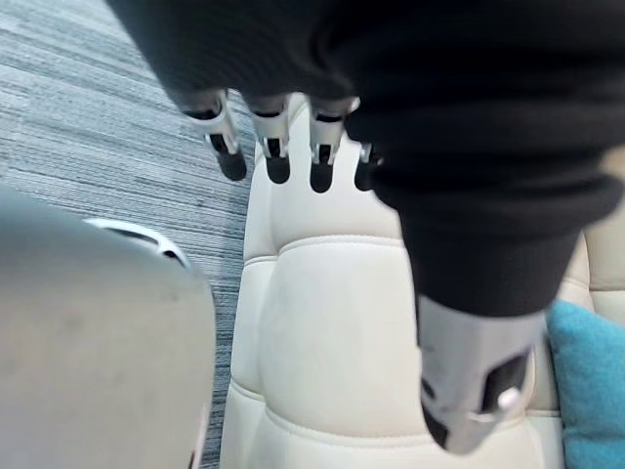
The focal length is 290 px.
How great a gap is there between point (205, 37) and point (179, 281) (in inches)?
3.67

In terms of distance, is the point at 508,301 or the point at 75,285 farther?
the point at 75,285

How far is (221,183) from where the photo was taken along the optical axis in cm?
58.7

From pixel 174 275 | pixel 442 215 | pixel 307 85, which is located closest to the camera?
pixel 442 215

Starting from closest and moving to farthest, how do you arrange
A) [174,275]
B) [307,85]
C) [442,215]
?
[442,215] < [307,85] < [174,275]

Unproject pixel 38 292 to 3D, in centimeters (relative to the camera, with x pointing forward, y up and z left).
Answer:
(8.2, -1.4, 7.9)

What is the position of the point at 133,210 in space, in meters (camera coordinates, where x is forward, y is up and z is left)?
(0.507, 0.057, 0.321)

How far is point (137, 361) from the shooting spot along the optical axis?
0.329 feet

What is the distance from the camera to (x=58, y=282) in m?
0.09

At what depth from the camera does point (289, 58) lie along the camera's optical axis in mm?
64

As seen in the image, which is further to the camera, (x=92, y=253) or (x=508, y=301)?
(x=92, y=253)

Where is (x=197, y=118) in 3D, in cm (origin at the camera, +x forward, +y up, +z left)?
(10.3, 4.4, 4.3)

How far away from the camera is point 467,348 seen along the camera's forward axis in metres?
0.06

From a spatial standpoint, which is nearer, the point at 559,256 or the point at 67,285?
the point at 559,256

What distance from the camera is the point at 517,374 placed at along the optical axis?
0.06 m

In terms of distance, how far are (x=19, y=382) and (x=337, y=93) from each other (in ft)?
0.35

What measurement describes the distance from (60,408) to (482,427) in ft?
0.36

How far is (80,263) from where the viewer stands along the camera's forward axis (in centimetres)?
9.2

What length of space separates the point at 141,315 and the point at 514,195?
113 mm

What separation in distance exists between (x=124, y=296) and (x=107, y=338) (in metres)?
0.01

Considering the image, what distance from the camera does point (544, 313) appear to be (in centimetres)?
5.7

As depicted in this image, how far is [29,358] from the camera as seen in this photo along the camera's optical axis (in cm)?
7.7

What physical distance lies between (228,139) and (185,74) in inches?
2.33
